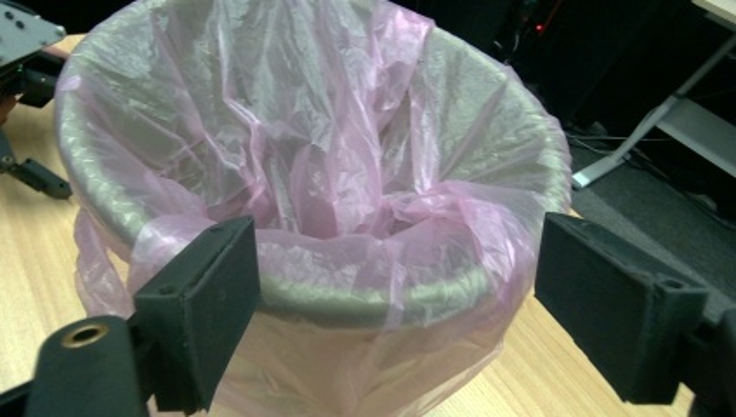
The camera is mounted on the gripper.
Camera-to-draped bag located at 304,148 range, in inches? Format: JSON
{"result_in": 8}
What's the distance to the spot at 492,86 from the camera position, in inches? Format: JSON
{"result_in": 9}
what's the real distance the draped bag located at 304,148 to the spot at 66,285
Answer in inches. Format: JSON
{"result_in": 9}
Give the 3D distance separating the spot at 610,28 and the spot at 492,86. Answer in inches. Format: JSON
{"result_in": 64}
Do you think the spot at 691,198 or the spot at 408,178 is closer to the camera? Format: JSON
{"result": "spot at 408,178"}
the depth at the spot at 66,285, in inches? Format: JSON
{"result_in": 11}
Estimate the camera's range to the spot at 610,28. Answer in inches. Format: JSON
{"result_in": 57}
Please determine how far apart the spot at 408,178 and the spot at 691,198 are. Answer in inches. Format: JSON
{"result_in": 84}
